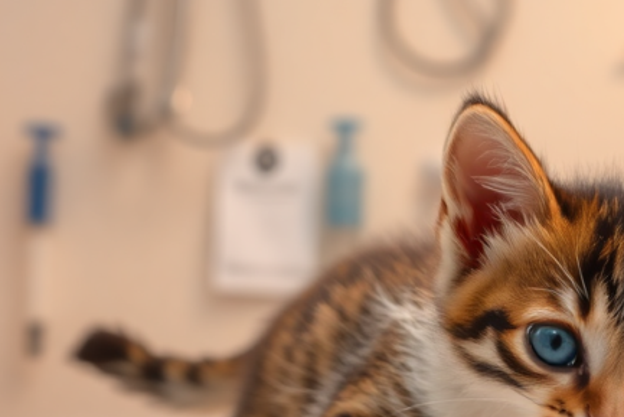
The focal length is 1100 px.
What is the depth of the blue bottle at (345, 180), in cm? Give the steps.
Edge pixels: (344, 115), (338, 257)
Actual span ≈ 30.8 cm
Apparent span = √((344 − 338)² + (257 − 115)²) = 142 px
Depth = focal length × actual span ÷ apparent span = 1100 × 30.8 ÷ 142 = 238.6 cm
